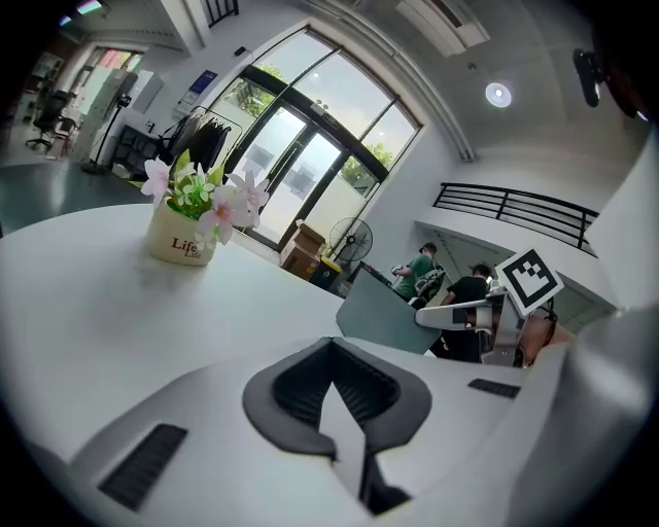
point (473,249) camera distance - 2906 millimeters.
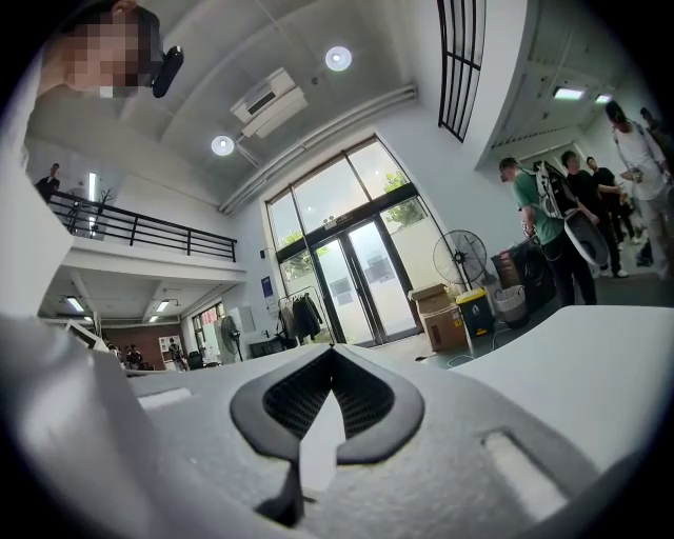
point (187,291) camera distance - 3596 millimeters.
